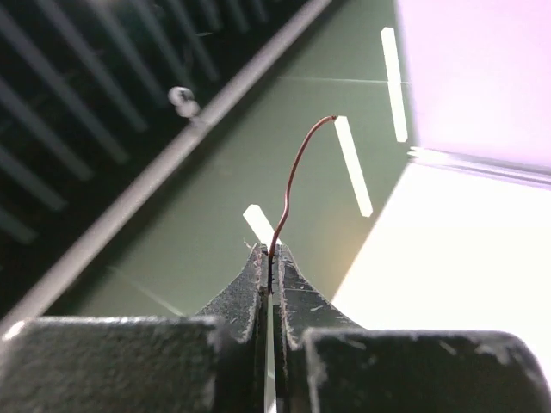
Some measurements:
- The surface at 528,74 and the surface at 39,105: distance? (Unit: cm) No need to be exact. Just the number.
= 149
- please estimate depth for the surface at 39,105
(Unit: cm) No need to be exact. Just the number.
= 134
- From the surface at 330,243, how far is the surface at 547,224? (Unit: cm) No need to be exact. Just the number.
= 56
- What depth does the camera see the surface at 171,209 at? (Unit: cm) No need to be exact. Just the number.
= 150
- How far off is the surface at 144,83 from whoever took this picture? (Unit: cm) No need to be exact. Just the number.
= 162
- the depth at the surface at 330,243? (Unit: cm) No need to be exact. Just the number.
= 115
